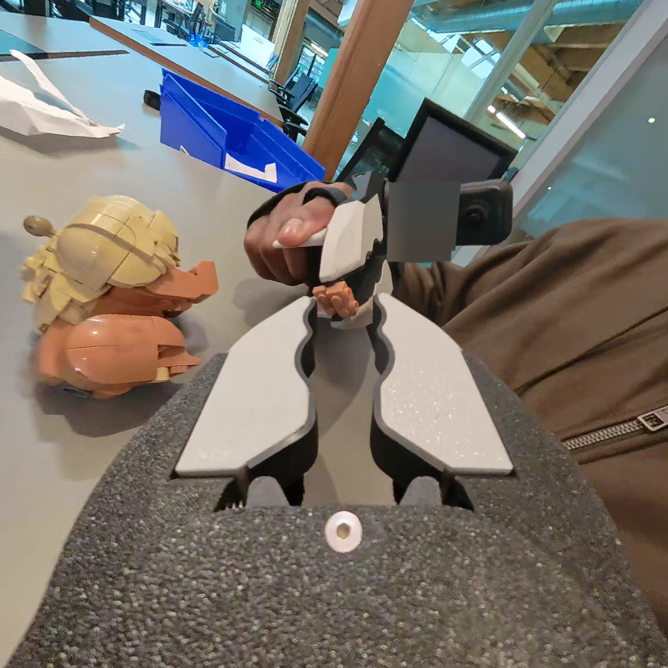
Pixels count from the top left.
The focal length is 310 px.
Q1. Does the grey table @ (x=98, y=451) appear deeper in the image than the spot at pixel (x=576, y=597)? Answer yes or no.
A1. yes

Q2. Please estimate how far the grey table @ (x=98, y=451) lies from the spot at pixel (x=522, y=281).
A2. 35.4 centimeters

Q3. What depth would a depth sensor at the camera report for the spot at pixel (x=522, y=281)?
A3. 30.3 centimeters

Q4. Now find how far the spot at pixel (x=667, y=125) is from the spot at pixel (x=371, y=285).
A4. 217.5 centimeters

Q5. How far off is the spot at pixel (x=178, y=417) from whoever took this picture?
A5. 7.6 centimeters

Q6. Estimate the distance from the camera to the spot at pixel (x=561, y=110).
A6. 170.4 centimeters

